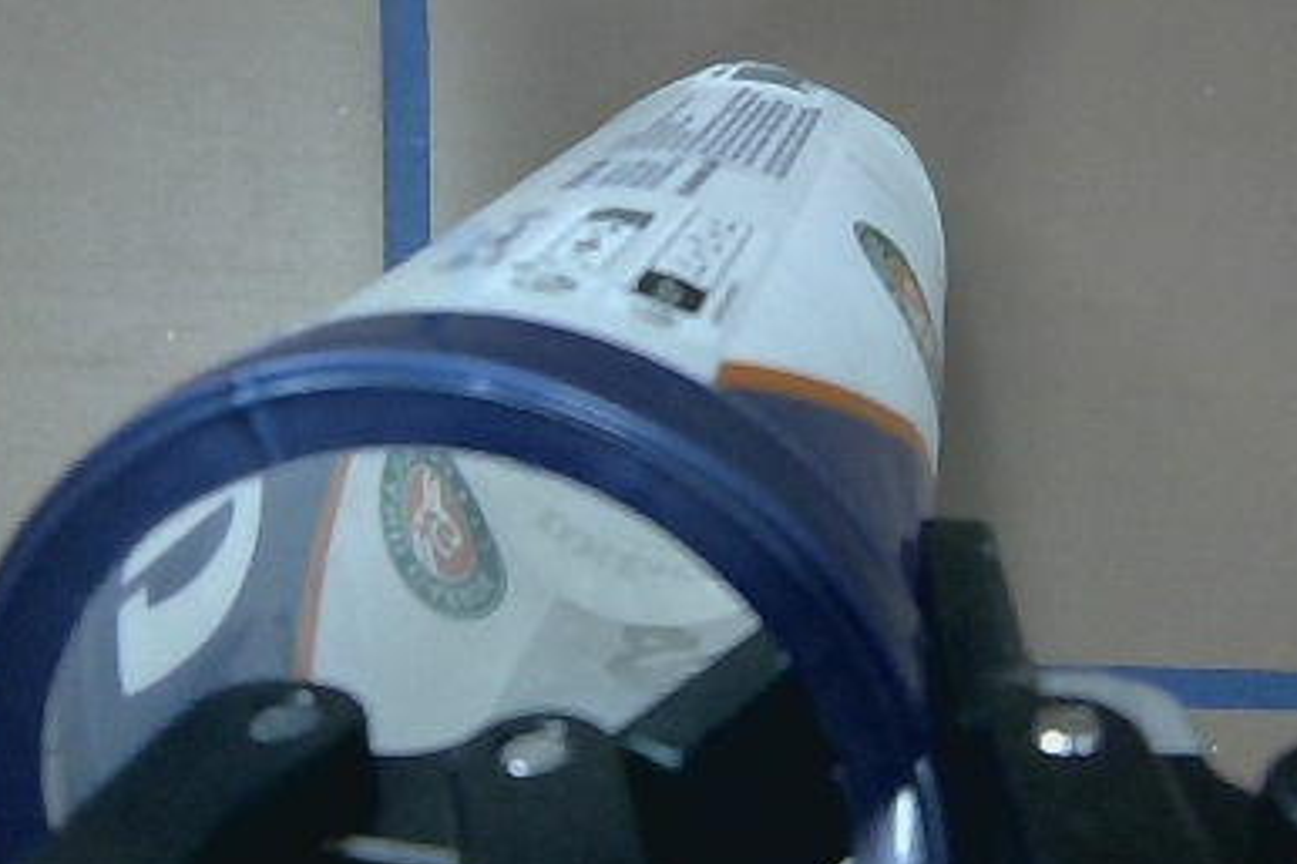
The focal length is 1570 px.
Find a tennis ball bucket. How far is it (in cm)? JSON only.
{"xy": [613, 438], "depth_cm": 12.6}
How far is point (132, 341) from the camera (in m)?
0.335
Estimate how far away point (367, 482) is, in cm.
18.5
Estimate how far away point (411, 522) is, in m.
0.193
